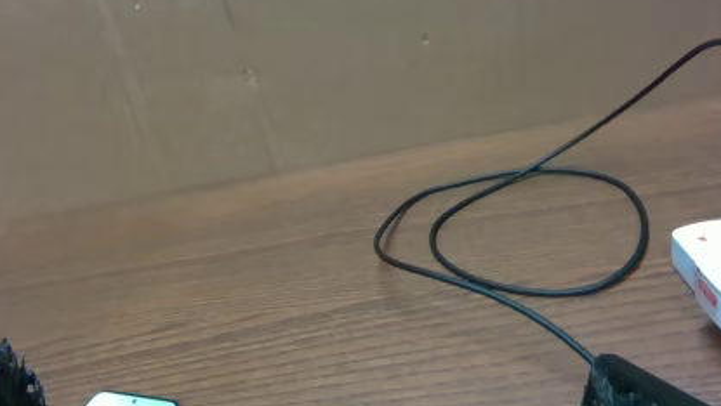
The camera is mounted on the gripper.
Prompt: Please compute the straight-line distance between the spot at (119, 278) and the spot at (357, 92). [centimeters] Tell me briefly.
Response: About 30.9 cm.

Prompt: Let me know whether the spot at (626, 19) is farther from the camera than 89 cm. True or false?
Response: false

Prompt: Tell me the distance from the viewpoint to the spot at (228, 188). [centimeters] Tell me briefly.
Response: Approximately 66.4 cm.

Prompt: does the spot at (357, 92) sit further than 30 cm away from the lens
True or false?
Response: true

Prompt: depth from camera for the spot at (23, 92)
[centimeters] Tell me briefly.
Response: 62.4 cm, roughly.

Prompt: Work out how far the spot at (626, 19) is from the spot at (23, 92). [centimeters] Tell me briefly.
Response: About 65.7 cm.

